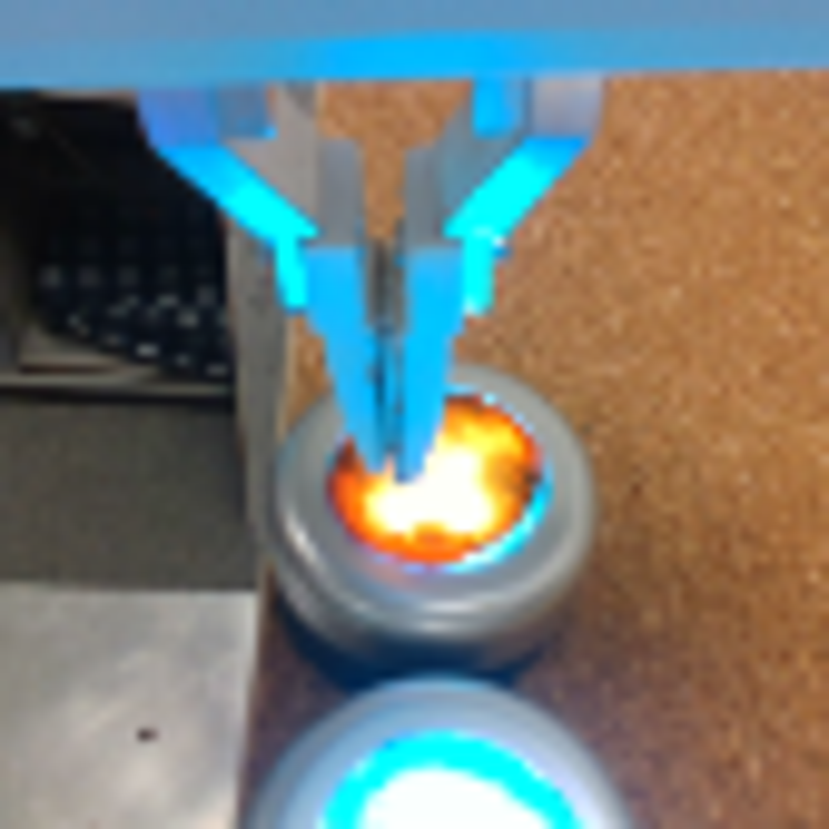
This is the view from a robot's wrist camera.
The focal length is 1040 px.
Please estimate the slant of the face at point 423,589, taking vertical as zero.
Around 72 deg
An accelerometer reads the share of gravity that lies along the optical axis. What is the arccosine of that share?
Around 36 deg
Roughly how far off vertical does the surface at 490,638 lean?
Around 14 deg
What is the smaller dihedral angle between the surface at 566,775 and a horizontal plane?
Around 16 deg
